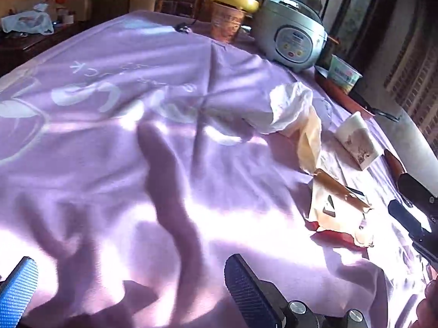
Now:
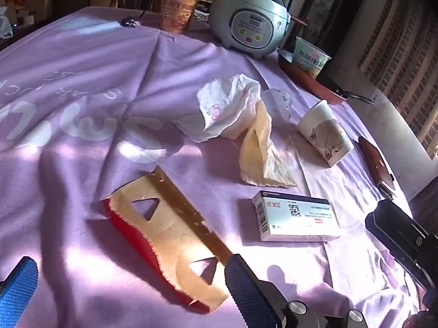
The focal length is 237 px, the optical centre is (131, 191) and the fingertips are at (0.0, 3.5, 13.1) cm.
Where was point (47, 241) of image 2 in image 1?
[160, 197]
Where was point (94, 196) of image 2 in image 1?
[192, 165]
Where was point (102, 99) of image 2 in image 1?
[181, 90]
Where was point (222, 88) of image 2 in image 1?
[286, 91]
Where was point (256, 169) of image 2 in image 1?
[308, 162]
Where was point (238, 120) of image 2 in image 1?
[296, 119]
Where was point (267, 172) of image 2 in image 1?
[318, 164]
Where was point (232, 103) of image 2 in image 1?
[291, 105]
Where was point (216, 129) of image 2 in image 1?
[280, 125]
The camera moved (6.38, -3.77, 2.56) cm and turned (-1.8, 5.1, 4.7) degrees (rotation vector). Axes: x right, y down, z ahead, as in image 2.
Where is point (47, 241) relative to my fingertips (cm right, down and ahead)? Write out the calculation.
In image 1: (160, 197)
Lens distortion: small
Without the rotation = (160, 197) rotated by (1.8, -5.1, -4.7) degrees = (139, 188)
Shift in x = 139 − 47 = 92 px
Pixels from centre = 139 − 131 = 8 px
Depth = (focal length × move right − pixels from centre × move ahead) / shift = (237 × 6.38 − 8 × 2.56) / 92 = (1512.06 − 20.48) / 92 = 1491.58 / 92 = 16.2 cm
Right of the camera ≈ -6.2 cm
Down from the camera ≈ 3.6 cm
From the fingertips = (right, down, depth) − fingertips = (-6.2, 3.6, 16.2) − (0.0, 3.5, 13.1) = (-6.2, 0.1, 3.1) cm
If I closed now, would that point be between the fingertips? no
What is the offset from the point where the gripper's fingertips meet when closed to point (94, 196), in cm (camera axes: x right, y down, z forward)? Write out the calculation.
In image 1: (192, 165)
Lens distortion: small
Without the rotation = (192, 165) rotated by (1.8, -5.1, -4.7) degrees = (168, 154)
Shift in x = 168 − 94 = 74 px
Pixels from centre = 168 − 131 = 37 px
Depth = (focal length × move right − pixels from centre × move ahead) / shift = (237 × 6.38 − 37 × 2.56) / 74 = (1512.06 − 94.72) / 74 = 1417.34 / 74 = 19.2 cm
Right of the camera = (x − centre x) × depth / focal length = (94 − 131) × 19.2 / 237 = -3.0 cm
Down from the camera = (y − centre y) × depth / focal length = (196 − 191) × 19.2 / 237 = 0.4 cm
From the fingertips = (right, down, depth) − fingertips = (-3.0, 0.4, 19.2) − (0.0, 3.5, 13.1) = (-3.0, -3.1, 6.1) cm
If I closed now, would that point be between the fingertips? no
